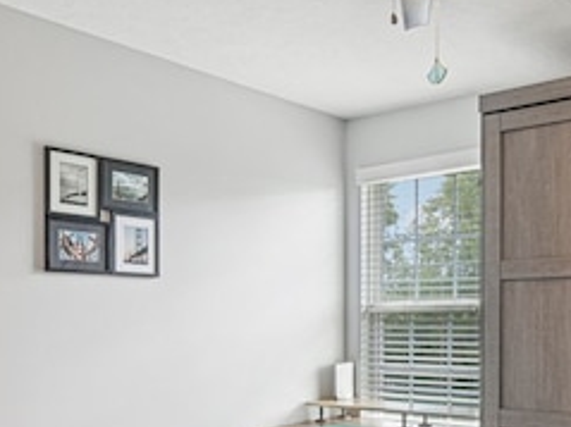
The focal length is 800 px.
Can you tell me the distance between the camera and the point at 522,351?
3344 mm

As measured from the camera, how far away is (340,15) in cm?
337

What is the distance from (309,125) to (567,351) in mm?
2232

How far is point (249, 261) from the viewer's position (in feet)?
14.5

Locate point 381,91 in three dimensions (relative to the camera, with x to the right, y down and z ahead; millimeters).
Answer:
(535, -654, 4412)

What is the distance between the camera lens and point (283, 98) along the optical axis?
15.3 ft

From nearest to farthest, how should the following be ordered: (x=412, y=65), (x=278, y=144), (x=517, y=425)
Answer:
(x=517, y=425) → (x=412, y=65) → (x=278, y=144)

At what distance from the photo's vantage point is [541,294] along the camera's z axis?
3.29 meters

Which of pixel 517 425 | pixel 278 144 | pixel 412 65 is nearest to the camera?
pixel 517 425

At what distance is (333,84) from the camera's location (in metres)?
4.33

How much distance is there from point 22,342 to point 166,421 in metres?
0.79

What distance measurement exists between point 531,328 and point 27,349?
6.92ft

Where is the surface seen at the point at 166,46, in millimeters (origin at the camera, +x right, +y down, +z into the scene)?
(-505, -743, 3934)

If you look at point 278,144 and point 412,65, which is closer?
point 412,65

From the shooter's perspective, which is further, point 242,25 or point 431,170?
point 431,170

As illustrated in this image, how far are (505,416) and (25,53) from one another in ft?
8.27

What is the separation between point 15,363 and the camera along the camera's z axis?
350 centimetres

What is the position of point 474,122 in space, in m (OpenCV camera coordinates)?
(1.04, -0.50, 4.35)

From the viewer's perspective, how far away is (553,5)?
3.12 metres

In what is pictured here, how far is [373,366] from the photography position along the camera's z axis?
188 inches

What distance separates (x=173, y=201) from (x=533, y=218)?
1762 mm

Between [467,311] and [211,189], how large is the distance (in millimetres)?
1501
